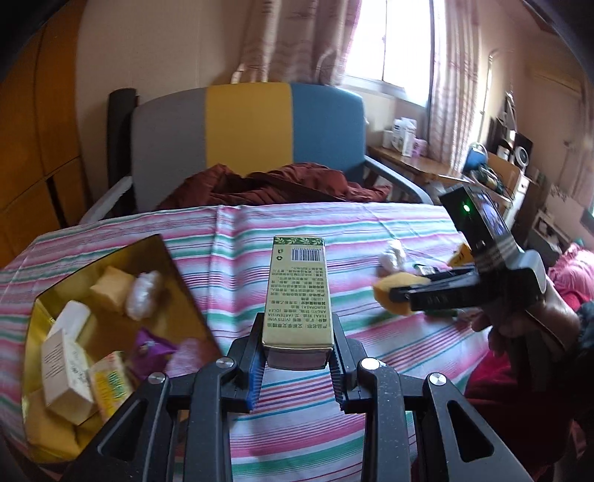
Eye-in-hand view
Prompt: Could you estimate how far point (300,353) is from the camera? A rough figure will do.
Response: 9 cm, roughly.

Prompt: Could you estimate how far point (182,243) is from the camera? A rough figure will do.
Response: 38 cm, roughly.

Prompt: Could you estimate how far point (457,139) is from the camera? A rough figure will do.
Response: 112 cm, roughly.

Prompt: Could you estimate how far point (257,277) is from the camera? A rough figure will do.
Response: 32 cm, roughly.

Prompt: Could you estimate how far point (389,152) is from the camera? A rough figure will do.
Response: 115 cm, roughly.

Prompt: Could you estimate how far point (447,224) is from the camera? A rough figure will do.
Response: 53 cm, roughly.

